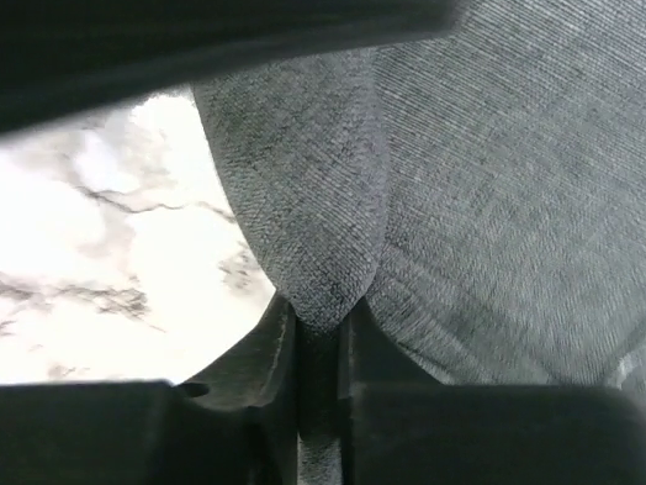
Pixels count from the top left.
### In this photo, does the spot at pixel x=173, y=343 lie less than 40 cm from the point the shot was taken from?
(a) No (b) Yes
b

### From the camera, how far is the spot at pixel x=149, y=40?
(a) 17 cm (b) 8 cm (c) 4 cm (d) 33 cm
c

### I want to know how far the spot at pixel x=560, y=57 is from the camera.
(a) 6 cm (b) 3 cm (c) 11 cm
c

